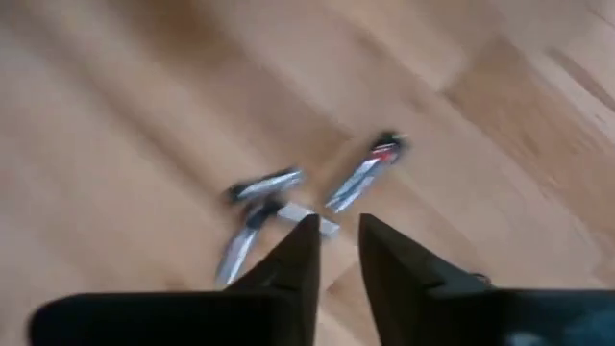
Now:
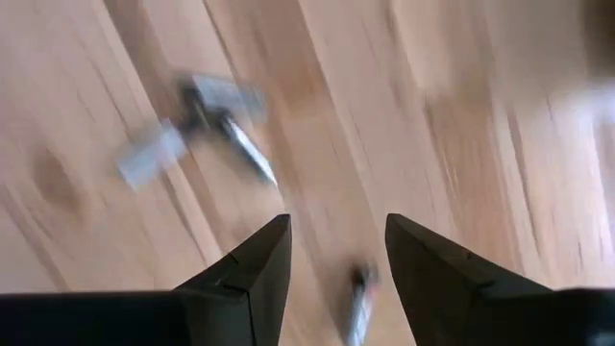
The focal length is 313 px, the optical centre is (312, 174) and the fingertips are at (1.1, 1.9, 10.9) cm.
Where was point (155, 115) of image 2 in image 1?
[230, 233]
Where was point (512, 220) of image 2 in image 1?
out of view
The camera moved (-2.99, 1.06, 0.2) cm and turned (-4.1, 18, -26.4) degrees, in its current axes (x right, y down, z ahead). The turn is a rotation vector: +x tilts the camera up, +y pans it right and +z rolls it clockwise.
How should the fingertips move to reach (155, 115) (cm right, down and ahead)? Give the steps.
Match in image 1: (230, 233)
Lens distortion: small
Corrected for the turn = (230, 233) rotated by (4.1, -18, 26.4) degrees = (99, 145)
Parallax in x = 99 - 155 = -56 px
Pixels from centre = 99 - 312 = -213 px
Depth = (focal length · move right - pixels from centre · move ahead) / parallax = (313 · (-2.99) - (-213) · 0.2) / (-56) = (-935.87 - (-42.6)) / (-56) = -893.27 / (-56) = 16.0 cm
Right of the camera = (x - centre x) · depth / focal length = (155 - 312) · 16.0 / 313 = -8.0 cm
Down from the camera = (y - centre y) · depth / focal length = (115 - 174) · 16.0 / 313 = -3.0 cm
Offset = (right, down, depth) - fingertips = (-8.0, -3.0, 16.0) - (1.1, 1.9, 10.9) = (-9.1, -4.9, 5.1) cm
Between the fingers? no
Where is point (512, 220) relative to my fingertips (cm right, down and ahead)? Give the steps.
Match in image 1: out of view, so can't triangulate
Depth by eye ≈ 18.7 cm
Right of the camera ≈ 12.1 cm
Down from the camera ≈ 2.8 cm
Offset = (right, down, depth) - fingertips = (12.1, 2.8, 18.7) - (1.1, 1.9, 10.9) = (11.0, 0.9, 7.8) cm
Between the fingers? no
